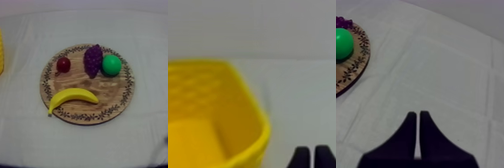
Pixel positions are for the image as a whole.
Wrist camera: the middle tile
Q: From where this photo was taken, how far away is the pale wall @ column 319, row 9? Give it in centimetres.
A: The camera is 66.3 centimetres from the pale wall @ column 319, row 9.
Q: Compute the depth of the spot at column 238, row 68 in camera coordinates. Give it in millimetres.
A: Maybe 689 millimetres.
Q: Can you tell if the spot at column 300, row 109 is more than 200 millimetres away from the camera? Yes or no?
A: Yes.
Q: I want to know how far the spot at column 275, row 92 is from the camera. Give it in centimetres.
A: About 61.3 centimetres from the camera.
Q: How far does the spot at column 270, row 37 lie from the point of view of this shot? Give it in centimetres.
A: Maybe 70.0 centimetres.
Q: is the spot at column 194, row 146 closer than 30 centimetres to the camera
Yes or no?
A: No.
